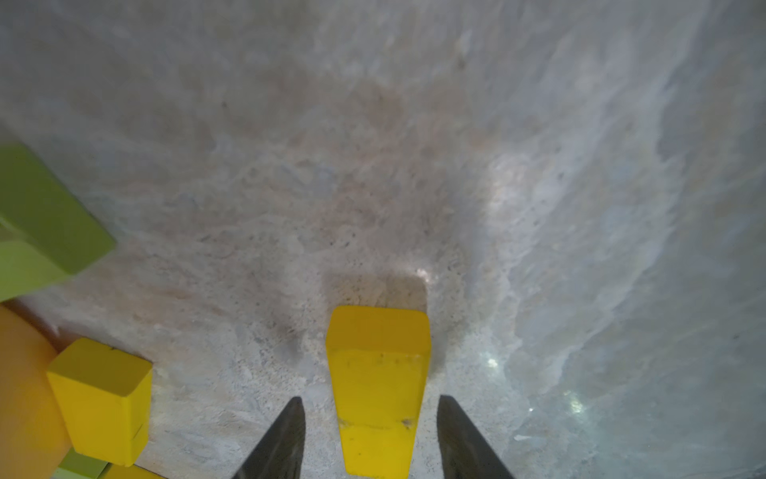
To line the hand up with the yellow building block @ (379, 340), how far left or right, and how far up or down, in centimetres? A rough figure will do.
=> Right 0cm, up 3cm.
